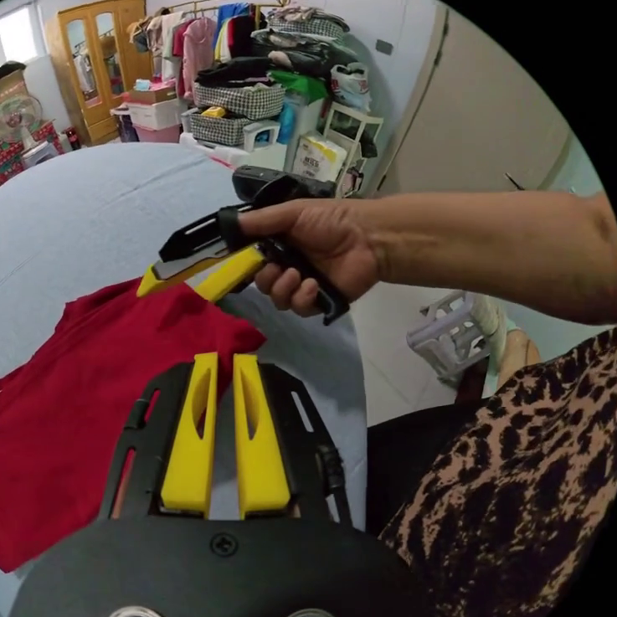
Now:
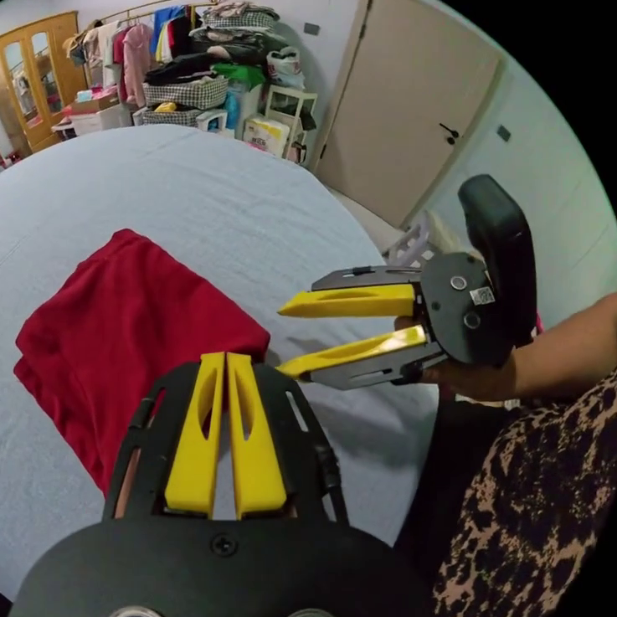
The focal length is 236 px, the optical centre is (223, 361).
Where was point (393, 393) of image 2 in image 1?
hidden
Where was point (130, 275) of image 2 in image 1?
[62, 381]
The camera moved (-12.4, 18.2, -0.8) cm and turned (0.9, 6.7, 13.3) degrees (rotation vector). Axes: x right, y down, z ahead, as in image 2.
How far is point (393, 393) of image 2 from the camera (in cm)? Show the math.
Same point in image 1: hidden, so can't triangulate
Depth by eye ~ 24.4 cm
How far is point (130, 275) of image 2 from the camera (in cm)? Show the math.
Same point in image 1: (62, 381)
Lens distortion: too large to triangulate
Depth by eye ~ 25.1 cm
